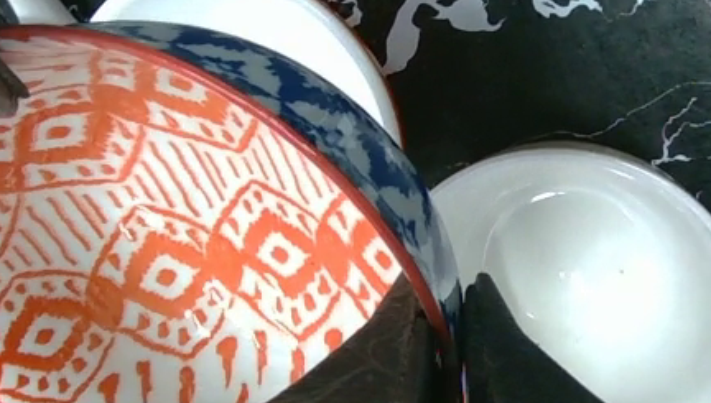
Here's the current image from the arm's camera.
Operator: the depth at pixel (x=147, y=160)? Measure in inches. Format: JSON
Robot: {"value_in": 6.3}
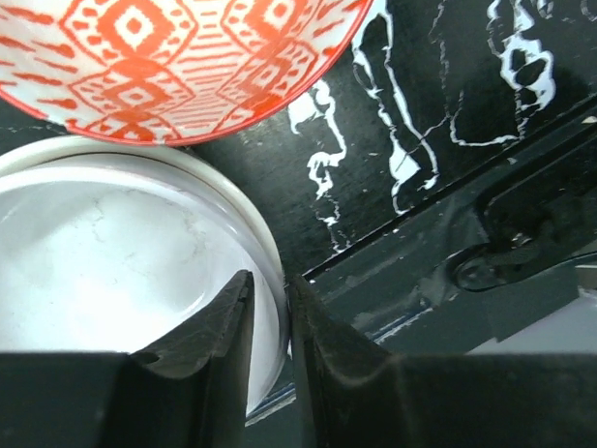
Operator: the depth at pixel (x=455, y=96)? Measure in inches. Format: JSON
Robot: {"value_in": 8.2}
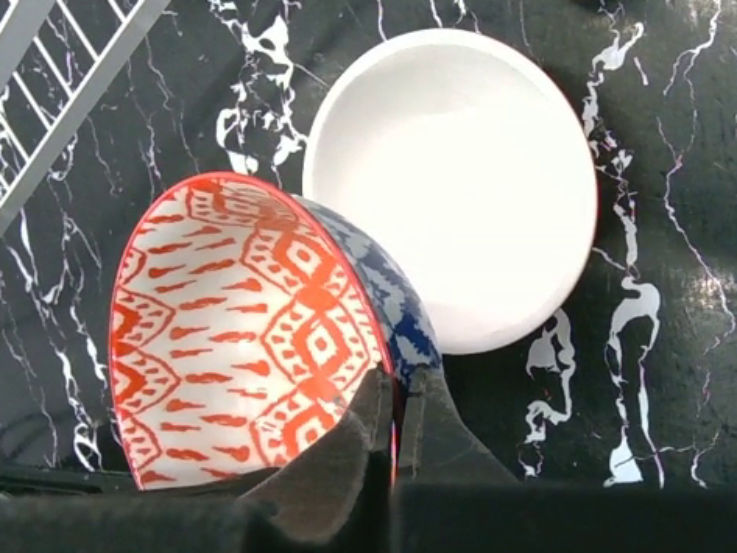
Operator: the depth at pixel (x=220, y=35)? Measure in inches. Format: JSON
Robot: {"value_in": 13.8}
